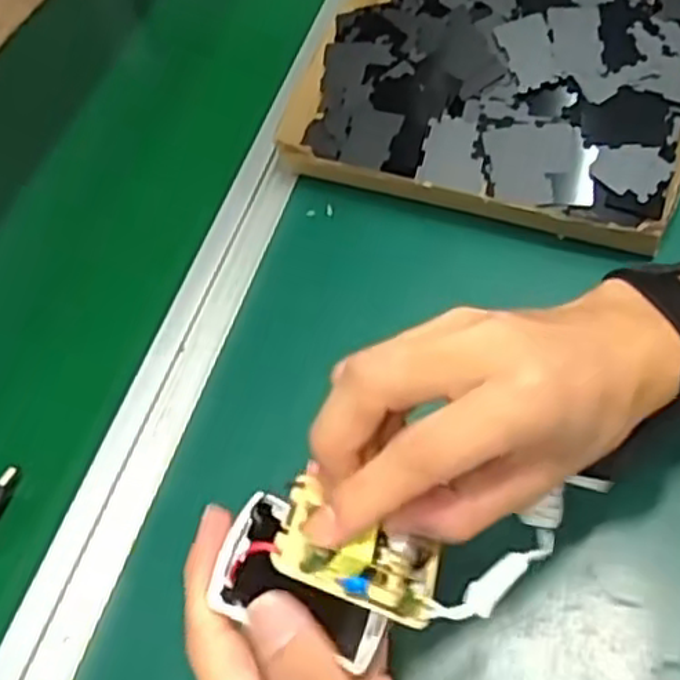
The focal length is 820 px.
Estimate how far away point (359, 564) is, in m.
0.25
